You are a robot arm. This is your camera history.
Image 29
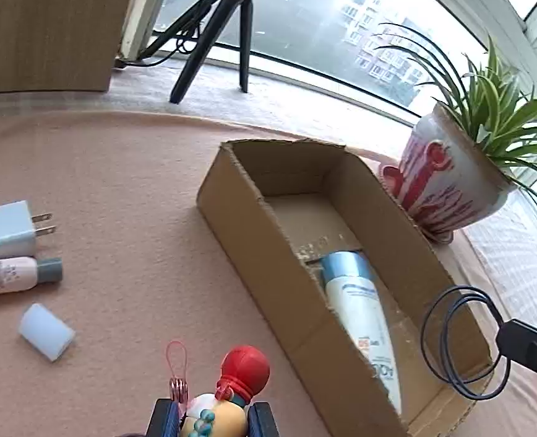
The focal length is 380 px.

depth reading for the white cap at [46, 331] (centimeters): 17.3
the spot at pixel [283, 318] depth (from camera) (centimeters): 24.9
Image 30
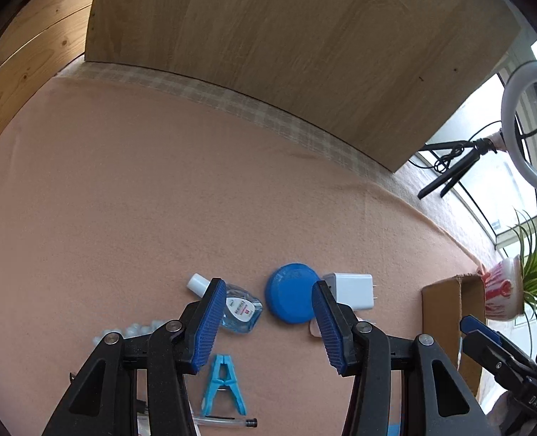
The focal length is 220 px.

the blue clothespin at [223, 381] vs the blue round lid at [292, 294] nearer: blue clothespin
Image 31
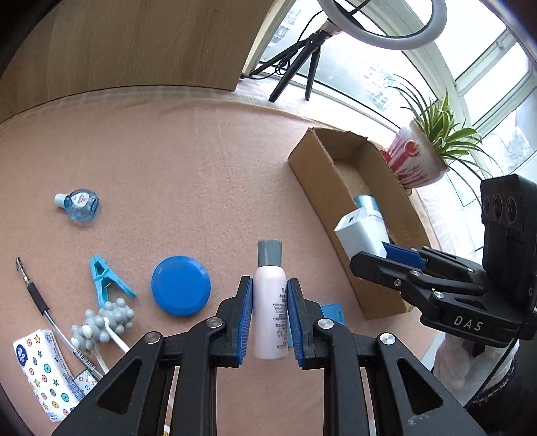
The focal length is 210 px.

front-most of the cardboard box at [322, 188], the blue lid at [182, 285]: blue lid
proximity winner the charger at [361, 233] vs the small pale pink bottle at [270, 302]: small pale pink bottle
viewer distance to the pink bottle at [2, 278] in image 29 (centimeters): 17.6
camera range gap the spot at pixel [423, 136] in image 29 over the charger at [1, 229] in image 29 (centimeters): 26.6
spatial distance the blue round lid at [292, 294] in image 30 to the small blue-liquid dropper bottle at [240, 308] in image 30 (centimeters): 3.9
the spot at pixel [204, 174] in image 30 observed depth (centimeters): 17.8
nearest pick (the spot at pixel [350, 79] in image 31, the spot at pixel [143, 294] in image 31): spot at pixel [143, 294] in image 31
